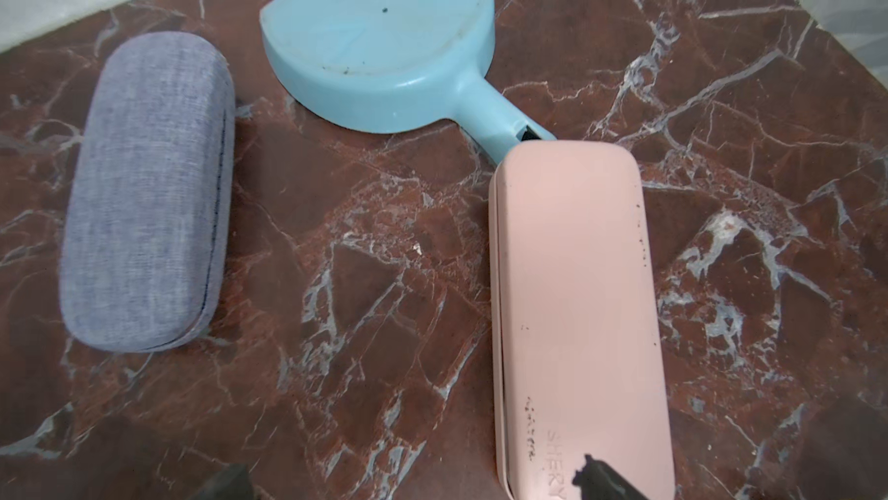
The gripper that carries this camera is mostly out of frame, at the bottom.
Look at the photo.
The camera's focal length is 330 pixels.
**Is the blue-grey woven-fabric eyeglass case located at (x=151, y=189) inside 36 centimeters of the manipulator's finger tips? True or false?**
True

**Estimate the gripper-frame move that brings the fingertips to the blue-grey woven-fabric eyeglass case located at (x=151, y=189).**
Left by 12.1 centimeters, then up by 6.0 centimeters, then forward by 9.2 centimeters

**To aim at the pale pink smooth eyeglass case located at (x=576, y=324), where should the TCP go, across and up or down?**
Right by 7.1 centimeters, then up by 1.0 centimeters

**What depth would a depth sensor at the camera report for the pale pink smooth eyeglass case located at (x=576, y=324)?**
Roughly 14.7 centimeters

